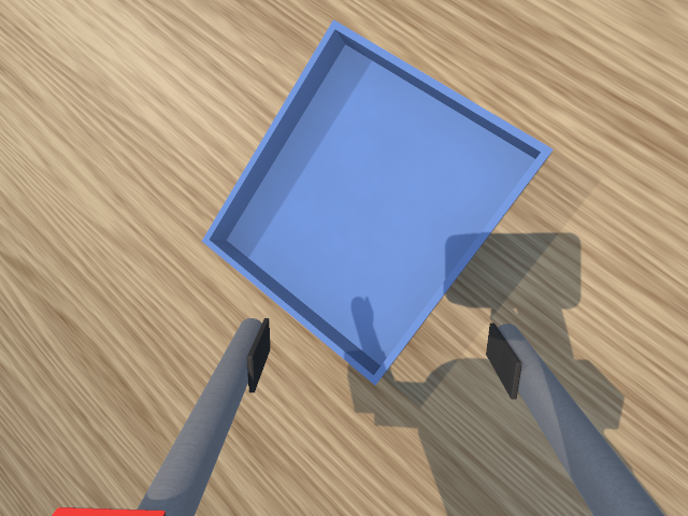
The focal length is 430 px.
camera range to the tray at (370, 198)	46.0 cm.
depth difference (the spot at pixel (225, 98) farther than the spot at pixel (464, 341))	8.1 cm.
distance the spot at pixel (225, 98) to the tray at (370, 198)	22.1 cm.
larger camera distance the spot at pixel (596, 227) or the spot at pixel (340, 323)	The spot at pixel (340, 323).
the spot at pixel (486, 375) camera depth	43.0 cm.
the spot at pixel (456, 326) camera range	43.8 cm.
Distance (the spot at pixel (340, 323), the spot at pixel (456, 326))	12.4 cm.
